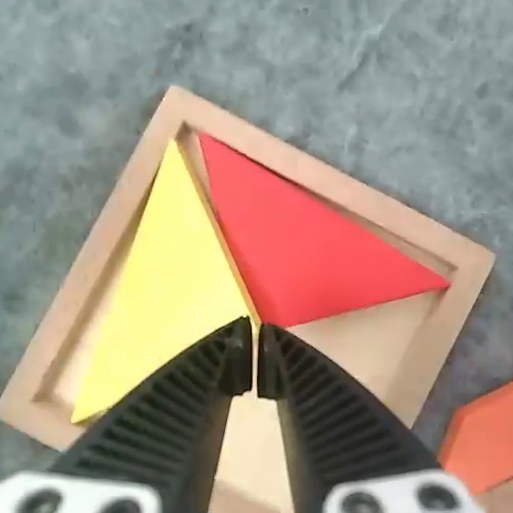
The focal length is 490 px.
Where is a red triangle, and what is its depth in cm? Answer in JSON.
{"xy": [310, 263], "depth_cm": 16.3}
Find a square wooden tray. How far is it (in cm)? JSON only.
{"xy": [393, 346], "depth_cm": 16.7}
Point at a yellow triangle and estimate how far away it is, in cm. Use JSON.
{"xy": [179, 290], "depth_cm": 16.2}
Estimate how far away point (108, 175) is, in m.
0.173
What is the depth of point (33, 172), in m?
0.174
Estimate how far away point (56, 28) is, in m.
0.175
